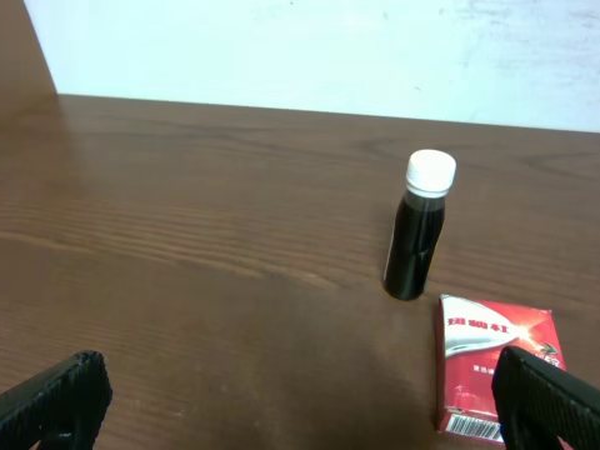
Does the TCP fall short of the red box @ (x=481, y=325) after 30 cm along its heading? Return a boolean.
false
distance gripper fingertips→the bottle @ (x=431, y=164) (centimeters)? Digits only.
19.4
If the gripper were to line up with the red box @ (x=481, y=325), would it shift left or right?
right
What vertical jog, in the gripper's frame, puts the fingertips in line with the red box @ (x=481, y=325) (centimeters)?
down by 9.8
